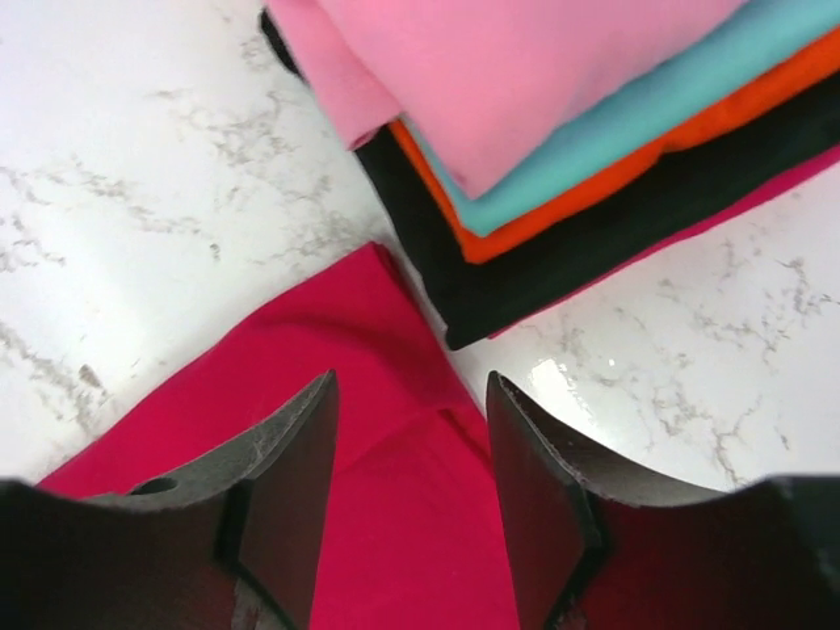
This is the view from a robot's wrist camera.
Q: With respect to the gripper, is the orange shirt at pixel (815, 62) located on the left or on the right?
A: Right
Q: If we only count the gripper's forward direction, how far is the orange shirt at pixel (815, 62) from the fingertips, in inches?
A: 3.9 inches
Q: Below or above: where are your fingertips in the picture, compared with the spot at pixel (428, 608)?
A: Above
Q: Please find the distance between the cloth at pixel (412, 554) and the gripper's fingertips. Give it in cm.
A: 12.5 centimeters
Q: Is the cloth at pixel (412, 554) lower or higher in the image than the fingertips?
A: Lower
